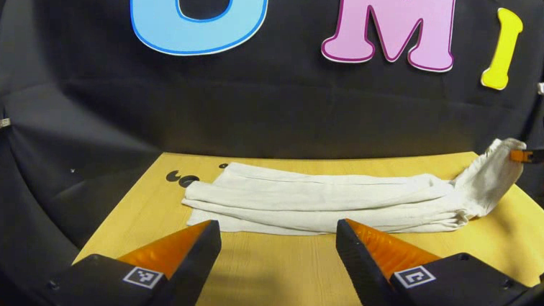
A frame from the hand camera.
What's the front-to-back distance from the wooden table at x=280, y=289 to the spot at pixel x=259, y=249, relative to the camera, in cm? Answer in a sentence.
The spot at pixel x=259, y=249 sits 8.0cm further back.
What's the front-to-back distance from the spot at pixel x=420, y=47 to the spot at pixel x=242, y=161, relative to the camera, in cm? Answer in a sentence.
The spot at pixel x=242, y=161 sits 28.2cm further back.
What's the front-to-back distance from the spot at pixel x=233, y=258 to the spot at pixel x=202, y=78, relative to the camera, in cm? Answer in a sentence.
The spot at pixel x=202, y=78 sits 9.4cm further back.
